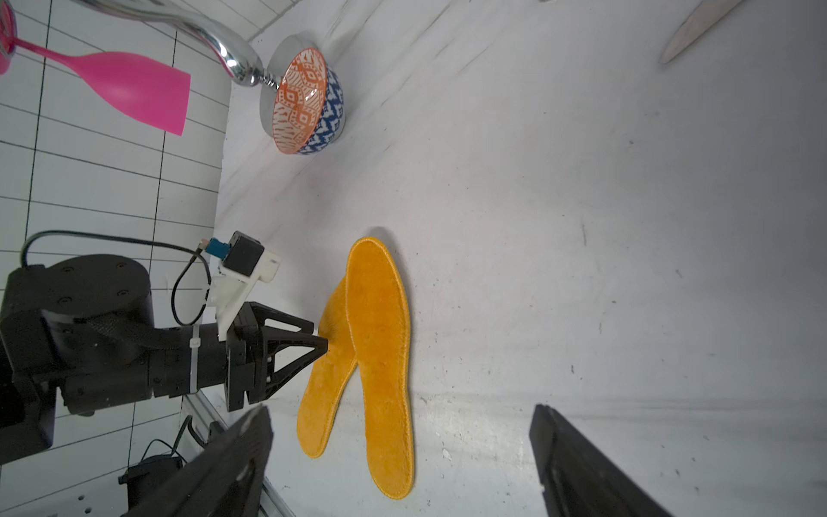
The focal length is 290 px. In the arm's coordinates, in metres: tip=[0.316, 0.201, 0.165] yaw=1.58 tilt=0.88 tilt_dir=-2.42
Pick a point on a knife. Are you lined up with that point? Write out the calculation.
Knife: pixel (685, 38)
Going straight down, the gripper lands at: (531, 360)
Gap right in the image ≈ 0.101 m
Gap up in the image ≈ 0.184 m
Image right, in the arm's axes = (cos(yaw), sin(yaw)) = (cos(1.58), sin(1.58)) = (-0.009, 1.000)
Image up, in the arm's axes = (-sin(yaw), cos(yaw)) = (-1.000, -0.009)
Move = gap right × image right + gap up × image up = 0.101 × (-0.009, 1.000) + 0.184 × (-1.000, -0.009) = (-0.185, 0.099) m
Target = tip + move = (0.316, 0.201) + (-0.185, 0.099) = (0.131, 0.300) m
Length of the move = √((-0.185)² + 0.099²) = 0.210 m
Lined up (within 0.02 m)? 0.210 ≥ 0.02, so no
